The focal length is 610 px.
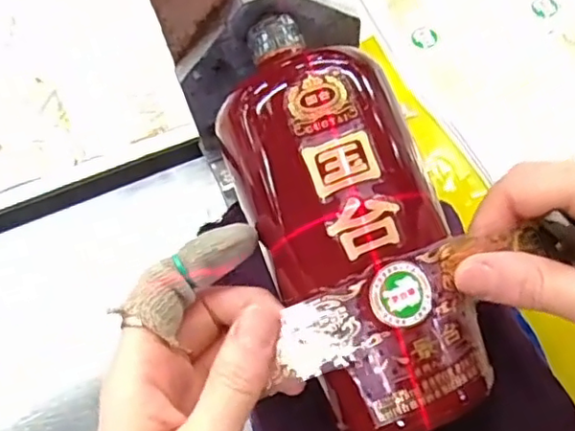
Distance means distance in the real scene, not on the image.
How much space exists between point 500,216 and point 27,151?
0.297 m

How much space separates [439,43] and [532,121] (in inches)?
3.10

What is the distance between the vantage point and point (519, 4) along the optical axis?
405 mm

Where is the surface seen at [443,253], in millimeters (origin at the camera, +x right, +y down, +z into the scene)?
(64, 15, 250)

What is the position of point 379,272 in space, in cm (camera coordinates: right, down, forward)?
(3.6, 2.2, 24.0)

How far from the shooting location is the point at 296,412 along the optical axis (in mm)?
293

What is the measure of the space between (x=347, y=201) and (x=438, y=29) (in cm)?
21.5

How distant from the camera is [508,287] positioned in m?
0.242

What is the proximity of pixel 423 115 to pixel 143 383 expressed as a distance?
0.804 ft

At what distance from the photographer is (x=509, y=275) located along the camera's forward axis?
0.793 feet

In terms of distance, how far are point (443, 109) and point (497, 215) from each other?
0.142 m

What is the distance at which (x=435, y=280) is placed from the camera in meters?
0.248

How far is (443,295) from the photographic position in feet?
0.813

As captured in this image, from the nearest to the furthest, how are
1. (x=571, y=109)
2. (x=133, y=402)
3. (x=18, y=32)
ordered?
(x=133, y=402), (x=571, y=109), (x=18, y=32)

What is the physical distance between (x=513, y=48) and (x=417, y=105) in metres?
0.073

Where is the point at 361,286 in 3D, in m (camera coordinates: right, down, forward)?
(0.029, 0.028, 0.241)

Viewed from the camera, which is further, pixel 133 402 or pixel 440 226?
pixel 440 226

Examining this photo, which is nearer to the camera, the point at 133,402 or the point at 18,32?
the point at 133,402

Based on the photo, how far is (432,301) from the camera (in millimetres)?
244

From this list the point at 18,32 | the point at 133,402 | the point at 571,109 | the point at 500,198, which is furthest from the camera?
the point at 18,32

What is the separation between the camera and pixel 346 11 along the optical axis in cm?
30.8

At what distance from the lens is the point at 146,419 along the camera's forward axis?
0.224m
